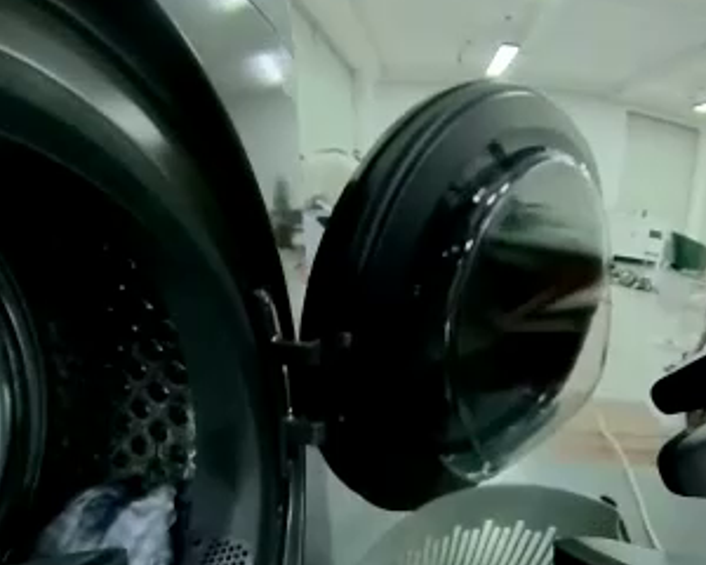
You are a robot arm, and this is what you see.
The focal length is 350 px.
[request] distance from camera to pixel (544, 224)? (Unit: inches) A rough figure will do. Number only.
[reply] 12
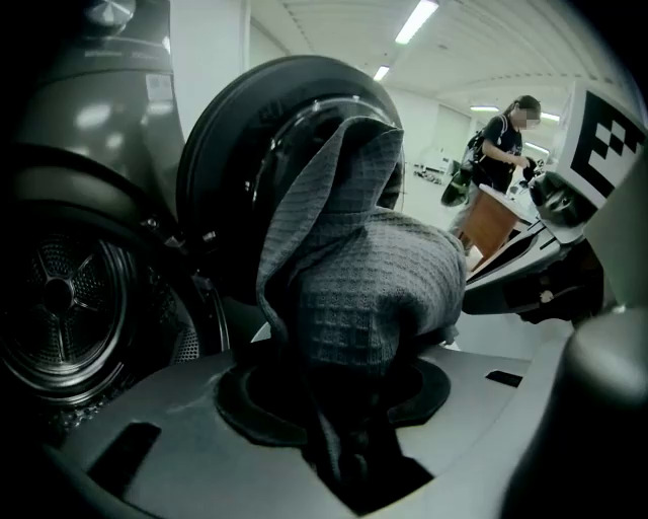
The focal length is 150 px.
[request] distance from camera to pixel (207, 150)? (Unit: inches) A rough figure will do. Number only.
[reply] 4
